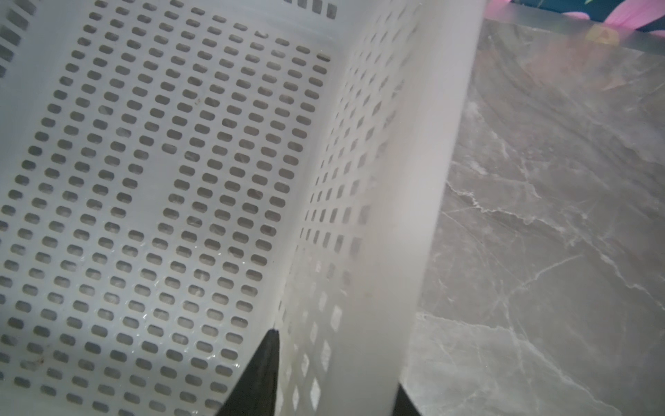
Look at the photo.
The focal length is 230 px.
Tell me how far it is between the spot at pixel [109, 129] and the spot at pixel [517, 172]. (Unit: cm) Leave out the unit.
29.3
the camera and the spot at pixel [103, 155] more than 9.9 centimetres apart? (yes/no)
Yes.
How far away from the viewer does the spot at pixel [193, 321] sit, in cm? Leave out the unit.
13.9
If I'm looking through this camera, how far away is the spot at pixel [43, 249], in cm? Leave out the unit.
14.3
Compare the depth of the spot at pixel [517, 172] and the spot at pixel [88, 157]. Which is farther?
spot at pixel [517, 172]
